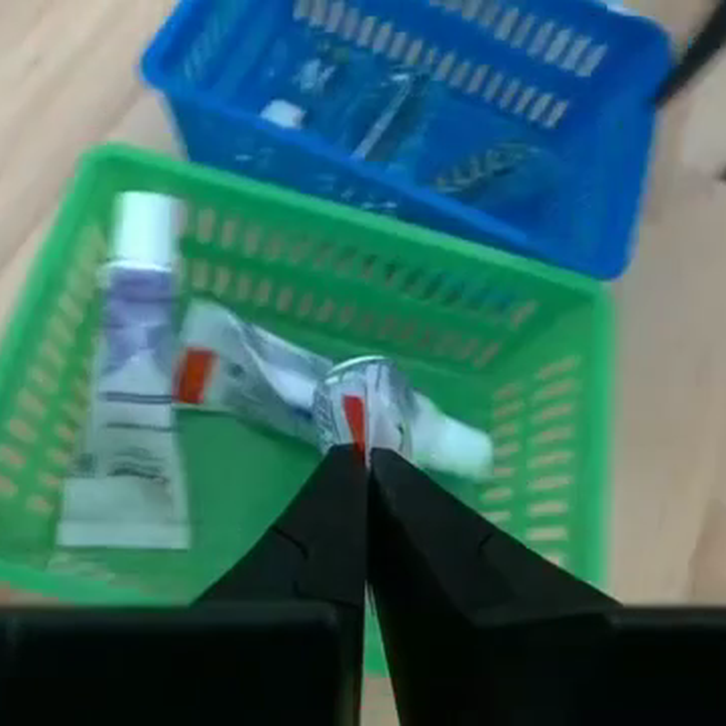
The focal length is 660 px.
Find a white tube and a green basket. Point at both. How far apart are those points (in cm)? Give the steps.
White tube: pixel (124, 491), depth ≈ 18.2 cm
Green basket: pixel (366, 285), depth ≈ 19.5 cm
Difference in the image plane ≈ 9.1 cm
Depth difference = 19.5 - 18.2 = 1.3 cm
Total distance = sqrt(difference in the image plane^2 + depth difference^2) = sqrt(9.1^2 + 1.3^2) = 9.2 cm
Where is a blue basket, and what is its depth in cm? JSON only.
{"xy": [535, 71], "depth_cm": 25.4}
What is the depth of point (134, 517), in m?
0.185
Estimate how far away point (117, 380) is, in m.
0.174
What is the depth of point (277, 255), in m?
0.191
